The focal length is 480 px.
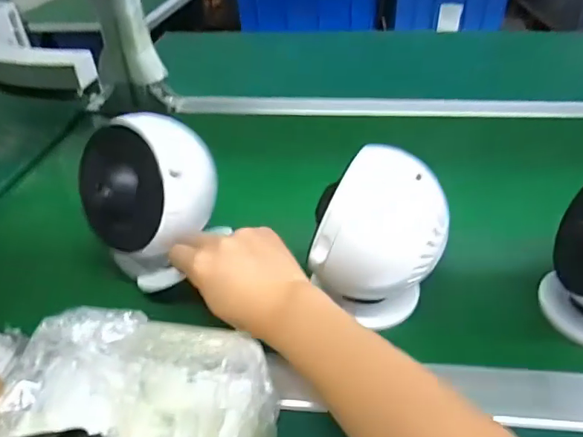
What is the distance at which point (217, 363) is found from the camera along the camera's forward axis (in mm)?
253

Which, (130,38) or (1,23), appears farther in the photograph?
(1,23)

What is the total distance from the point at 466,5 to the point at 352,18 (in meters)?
0.42

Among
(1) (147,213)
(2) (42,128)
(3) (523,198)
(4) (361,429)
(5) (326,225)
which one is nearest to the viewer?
(4) (361,429)

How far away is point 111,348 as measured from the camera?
0.872 feet

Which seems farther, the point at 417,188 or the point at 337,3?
the point at 337,3

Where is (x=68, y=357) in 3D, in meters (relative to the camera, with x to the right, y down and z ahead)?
(-0.125, 0.078, 0.270)

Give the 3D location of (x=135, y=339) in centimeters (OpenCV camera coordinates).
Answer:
(-8.8, 6.8, 27.2)

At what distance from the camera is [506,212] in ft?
2.10

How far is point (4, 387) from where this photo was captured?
261 millimetres

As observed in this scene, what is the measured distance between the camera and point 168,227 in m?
0.34

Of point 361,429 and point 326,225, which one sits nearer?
point 361,429

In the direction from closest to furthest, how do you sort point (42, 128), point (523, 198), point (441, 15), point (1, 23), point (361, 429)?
point (361, 429)
point (523, 198)
point (42, 128)
point (1, 23)
point (441, 15)

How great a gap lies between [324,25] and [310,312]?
5.904 feet

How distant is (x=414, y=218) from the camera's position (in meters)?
0.31

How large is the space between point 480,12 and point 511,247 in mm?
1443

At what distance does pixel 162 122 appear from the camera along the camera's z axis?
35.7 cm

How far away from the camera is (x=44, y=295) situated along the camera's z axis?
0.54 m

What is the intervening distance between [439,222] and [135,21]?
0.51 meters

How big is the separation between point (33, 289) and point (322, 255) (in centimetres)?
37.7

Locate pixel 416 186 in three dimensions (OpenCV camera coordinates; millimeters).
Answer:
(80, -20, 311)

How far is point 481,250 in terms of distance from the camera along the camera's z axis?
2.174 ft

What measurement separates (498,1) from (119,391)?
1.89 m
